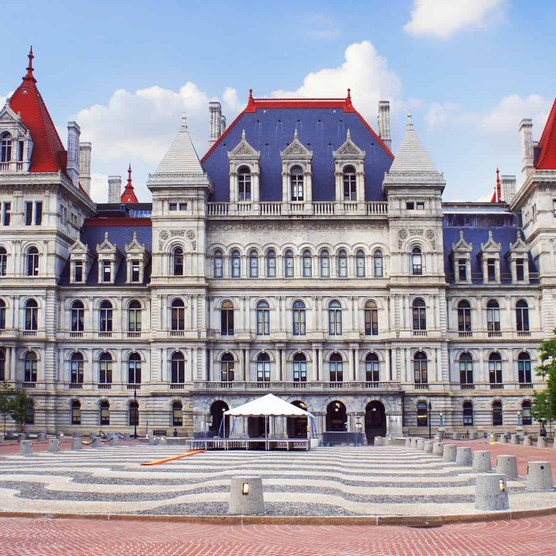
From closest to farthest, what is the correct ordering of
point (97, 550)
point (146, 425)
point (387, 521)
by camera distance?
point (97, 550) → point (387, 521) → point (146, 425)

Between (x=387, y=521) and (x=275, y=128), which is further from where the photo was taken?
(x=275, y=128)

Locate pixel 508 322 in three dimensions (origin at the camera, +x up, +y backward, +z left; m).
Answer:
(-4.14, -71.37, -21.50)

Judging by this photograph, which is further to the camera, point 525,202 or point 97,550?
point 525,202

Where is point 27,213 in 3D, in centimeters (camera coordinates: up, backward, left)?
(606, -7266, 2361)

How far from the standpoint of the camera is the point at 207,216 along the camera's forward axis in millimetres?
71240

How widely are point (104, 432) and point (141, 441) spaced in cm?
776

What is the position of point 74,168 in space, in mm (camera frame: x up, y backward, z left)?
(11381, -79884, 21053)

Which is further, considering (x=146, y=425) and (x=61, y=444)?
(x=146, y=425)

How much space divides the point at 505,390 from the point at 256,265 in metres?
25.6

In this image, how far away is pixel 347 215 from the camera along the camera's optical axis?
70983mm

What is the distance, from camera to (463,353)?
71.0m

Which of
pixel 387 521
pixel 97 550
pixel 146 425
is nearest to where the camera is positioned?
pixel 97 550

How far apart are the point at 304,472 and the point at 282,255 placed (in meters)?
43.4

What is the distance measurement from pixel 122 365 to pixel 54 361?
245 inches

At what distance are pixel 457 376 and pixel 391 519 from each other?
180 feet

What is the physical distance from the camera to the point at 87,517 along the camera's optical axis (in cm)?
1822

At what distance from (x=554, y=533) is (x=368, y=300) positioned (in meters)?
55.2

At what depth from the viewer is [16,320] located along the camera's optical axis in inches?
2786

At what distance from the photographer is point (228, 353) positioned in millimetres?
70641

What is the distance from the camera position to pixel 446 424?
2668 inches

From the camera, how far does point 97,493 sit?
22522 millimetres

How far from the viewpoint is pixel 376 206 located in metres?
72.0
